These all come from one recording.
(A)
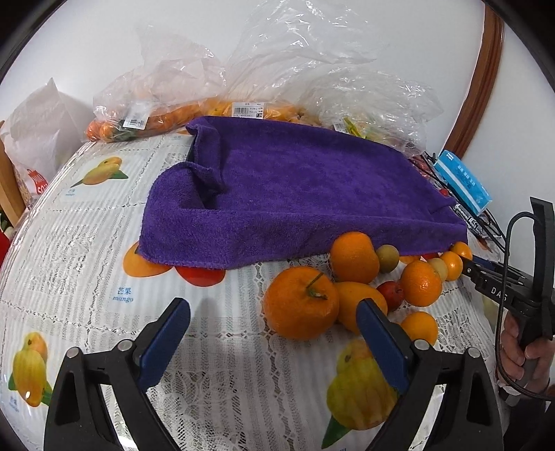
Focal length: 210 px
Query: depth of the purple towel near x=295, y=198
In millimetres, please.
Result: 208
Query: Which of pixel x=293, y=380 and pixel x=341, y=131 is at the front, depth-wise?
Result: pixel x=293, y=380
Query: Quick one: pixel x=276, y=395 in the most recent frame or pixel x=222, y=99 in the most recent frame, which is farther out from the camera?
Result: pixel x=222, y=99 in the most recent frame
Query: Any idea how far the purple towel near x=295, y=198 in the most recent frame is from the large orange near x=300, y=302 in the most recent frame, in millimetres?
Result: 127
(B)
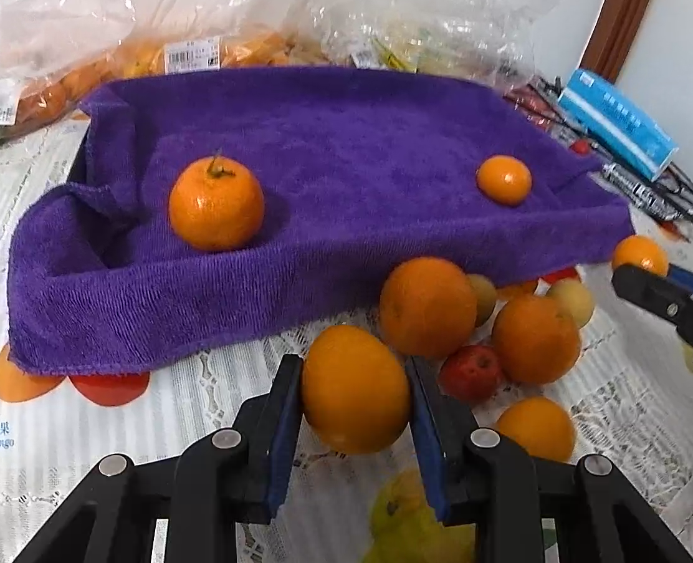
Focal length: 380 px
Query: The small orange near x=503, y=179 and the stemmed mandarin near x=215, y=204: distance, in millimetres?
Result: 175
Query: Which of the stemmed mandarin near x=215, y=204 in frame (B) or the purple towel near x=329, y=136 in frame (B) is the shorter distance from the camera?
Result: stemmed mandarin
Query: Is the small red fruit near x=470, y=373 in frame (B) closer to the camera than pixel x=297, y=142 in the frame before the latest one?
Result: Yes
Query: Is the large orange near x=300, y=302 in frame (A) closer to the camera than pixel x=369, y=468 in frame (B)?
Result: Yes
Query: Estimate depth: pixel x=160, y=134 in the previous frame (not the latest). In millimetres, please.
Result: 270
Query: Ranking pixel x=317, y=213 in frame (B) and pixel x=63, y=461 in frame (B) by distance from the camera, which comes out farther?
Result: pixel x=317, y=213 in frame (B)
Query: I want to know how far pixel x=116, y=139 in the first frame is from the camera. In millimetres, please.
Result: 243
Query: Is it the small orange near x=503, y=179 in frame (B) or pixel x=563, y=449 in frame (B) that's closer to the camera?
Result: pixel x=563, y=449 in frame (B)
